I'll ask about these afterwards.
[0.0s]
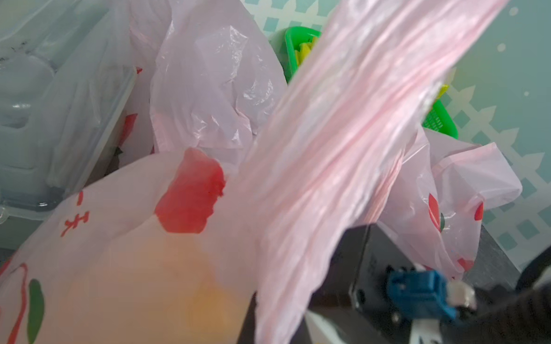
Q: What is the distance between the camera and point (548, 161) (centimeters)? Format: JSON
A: {"value_cm": 60.6}
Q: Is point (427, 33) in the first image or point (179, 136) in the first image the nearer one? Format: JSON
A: {"value": "point (427, 33) in the first image"}
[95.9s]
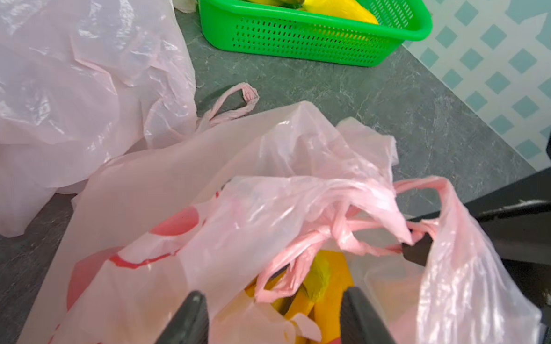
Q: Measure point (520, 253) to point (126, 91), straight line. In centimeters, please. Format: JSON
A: {"value_cm": 25.4}
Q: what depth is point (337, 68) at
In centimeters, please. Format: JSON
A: {"value_cm": 51.2}
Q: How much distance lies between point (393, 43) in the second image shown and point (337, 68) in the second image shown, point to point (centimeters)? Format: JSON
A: {"value_cm": 9.1}
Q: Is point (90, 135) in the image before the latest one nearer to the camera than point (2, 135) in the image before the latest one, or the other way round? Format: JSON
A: {"value": "point (2, 135) in the image before the latest one"}
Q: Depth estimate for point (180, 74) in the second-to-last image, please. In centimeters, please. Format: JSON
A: {"value_cm": 32.5}
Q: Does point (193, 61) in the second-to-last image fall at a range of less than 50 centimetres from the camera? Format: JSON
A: {"value": true}
